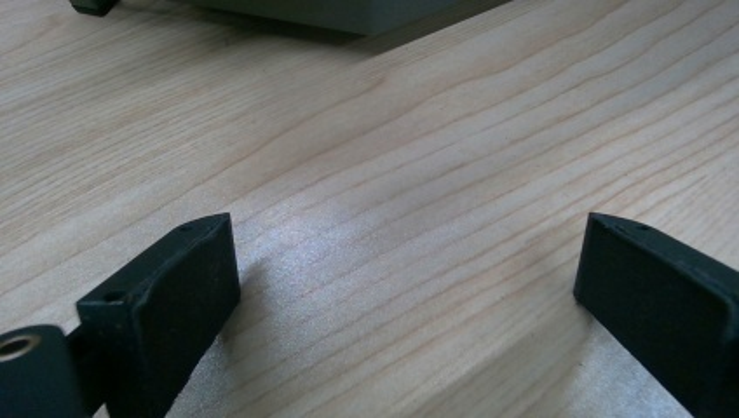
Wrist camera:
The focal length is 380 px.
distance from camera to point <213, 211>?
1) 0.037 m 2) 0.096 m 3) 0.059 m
2
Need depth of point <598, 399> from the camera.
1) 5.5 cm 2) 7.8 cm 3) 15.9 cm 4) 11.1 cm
2
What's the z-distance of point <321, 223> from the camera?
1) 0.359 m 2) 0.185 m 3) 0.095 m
3
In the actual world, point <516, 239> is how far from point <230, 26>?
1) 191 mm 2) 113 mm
2
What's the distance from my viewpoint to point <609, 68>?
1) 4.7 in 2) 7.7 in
1
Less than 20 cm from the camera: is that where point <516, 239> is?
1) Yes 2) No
1
